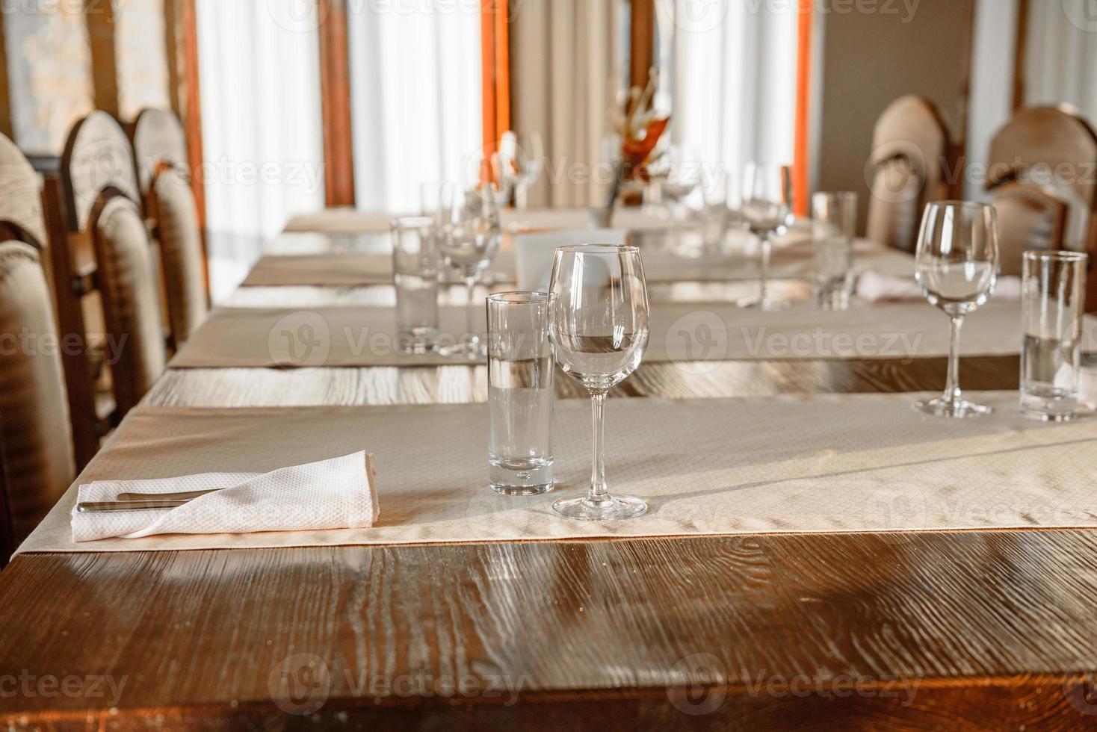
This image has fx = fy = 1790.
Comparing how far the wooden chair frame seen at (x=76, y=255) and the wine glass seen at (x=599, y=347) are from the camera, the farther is the wooden chair frame.
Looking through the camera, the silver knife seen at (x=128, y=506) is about 1.3m away.
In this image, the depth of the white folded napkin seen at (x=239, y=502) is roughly 1.3m.
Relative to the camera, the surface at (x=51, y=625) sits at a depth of 1.2m.
